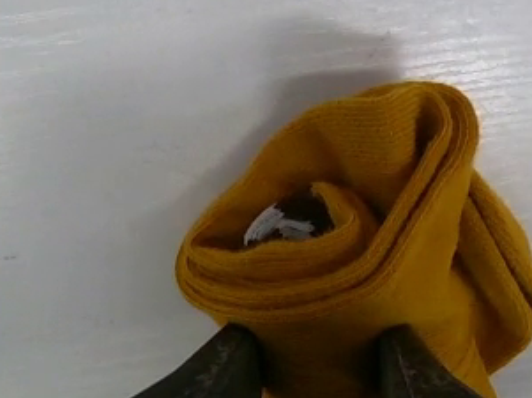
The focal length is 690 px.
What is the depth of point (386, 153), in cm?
13.3
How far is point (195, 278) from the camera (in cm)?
13.9
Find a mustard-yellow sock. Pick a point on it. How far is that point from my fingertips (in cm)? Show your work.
Where the fingertips would meet: pixel (318, 331), depth ≈ 14.9 cm
Mustard-yellow sock: pixel (425, 250), depth ≈ 13.6 cm
Forward = object depth − fingertip depth = 13.6 − 14.9 = -1.3 cm
Right of the fingertips ≈ 2.1 cm
Down from the fingertips ≈ -1.7 cm
Total distance = √(forward² + right² + down²) = √((-1.3)² + 2.1² + (-1.7)²) = 3.0 cm
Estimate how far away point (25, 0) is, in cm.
12.2
